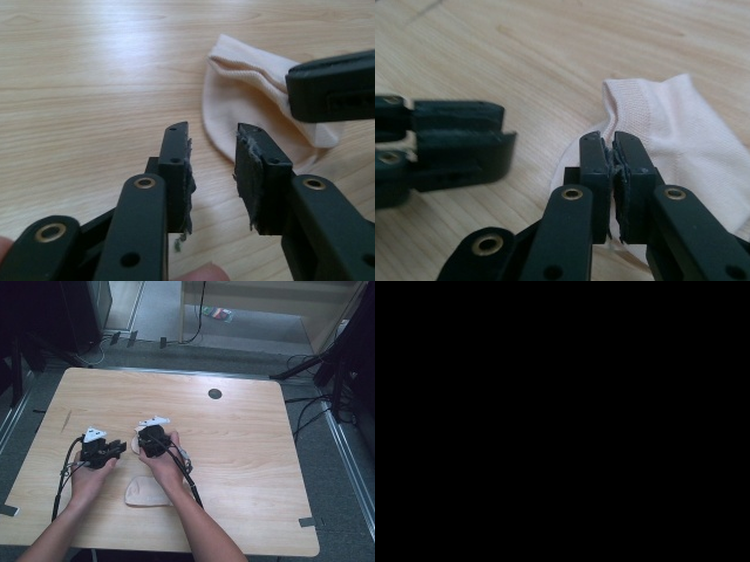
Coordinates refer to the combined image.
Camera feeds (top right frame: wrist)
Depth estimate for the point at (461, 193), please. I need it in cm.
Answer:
About 16 centimetres.
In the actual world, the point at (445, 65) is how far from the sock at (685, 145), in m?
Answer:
About 0.19 metres.
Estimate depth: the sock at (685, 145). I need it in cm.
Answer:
About 11 centimetres.
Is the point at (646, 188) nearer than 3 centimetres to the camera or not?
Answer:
No.
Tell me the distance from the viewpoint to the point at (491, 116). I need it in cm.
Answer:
About 12 centimetres.
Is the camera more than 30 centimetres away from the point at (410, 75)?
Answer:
No.
